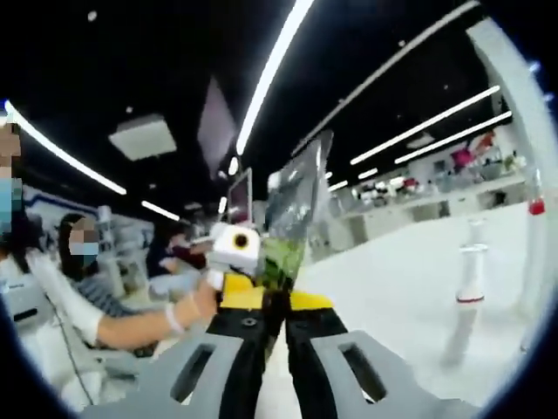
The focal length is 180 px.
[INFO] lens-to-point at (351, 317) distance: 24.0 cm
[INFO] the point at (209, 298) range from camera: 24.3 cm
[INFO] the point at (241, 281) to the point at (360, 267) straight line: 41.1 cm
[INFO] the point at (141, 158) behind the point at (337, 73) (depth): 48.4 cm
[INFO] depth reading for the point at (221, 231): 26.9 cm
